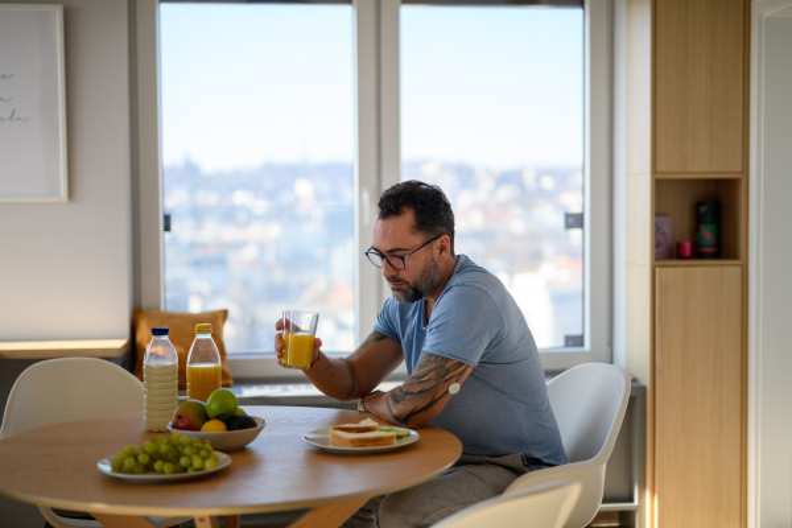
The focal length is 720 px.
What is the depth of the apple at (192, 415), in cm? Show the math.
Edges: (173, 417), (208, 417)
Physical span ≈ 7.8 cm
Apparent span = 208 − 173 = 35 px
Distance = focal length × physical span ÷ apparent span = 720 × 7.8 ÷ 35 = 160.5 cm
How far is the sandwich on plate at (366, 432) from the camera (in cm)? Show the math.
Edges: (329, 437), (395, 433)
Physical span ≈ 14.6 cm
Apparent span = √((395 − 329)² + (437 − 433)²) = 66 px
Distance = focal length × physical span ÷ apparent span = 720 × 14.6 ÷ 66 = 159.3 cm
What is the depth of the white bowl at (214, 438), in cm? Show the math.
Edges: (168, 429), (265, 423)
Physical span ≈ 21.0 cm
Apparent span = √((265 − 168)² + (429 − 423)²) = 97 px
Distance = focal length × physical span ÷ apparent span = 720 × 21.0 ÷ 97 = 155.9 cm
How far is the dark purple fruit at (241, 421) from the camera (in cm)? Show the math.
Edges: (225, 424), (255, 420)
Physical span ≈ 6.5 cm
Apparent span = √((255 − 225)² + (424 − 420)²) = 30 px
Distance = focal length × physical span ÷ apparent span = 720 × 6.5 ÷ 30 = 156.0 cm
